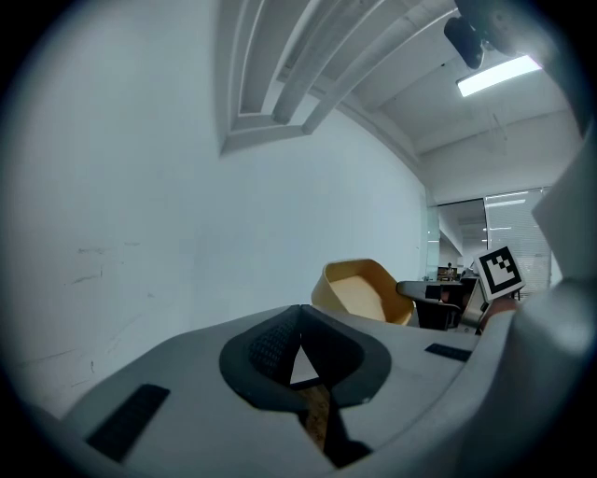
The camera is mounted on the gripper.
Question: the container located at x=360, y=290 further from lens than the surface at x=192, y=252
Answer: no

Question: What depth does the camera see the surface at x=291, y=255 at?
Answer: about 42.2 cm

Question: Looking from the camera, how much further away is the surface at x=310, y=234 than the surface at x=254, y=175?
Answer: about 15.0 cm

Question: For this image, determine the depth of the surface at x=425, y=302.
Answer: about 16.0 cm

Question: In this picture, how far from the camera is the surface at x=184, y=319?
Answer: about 29.5 cm

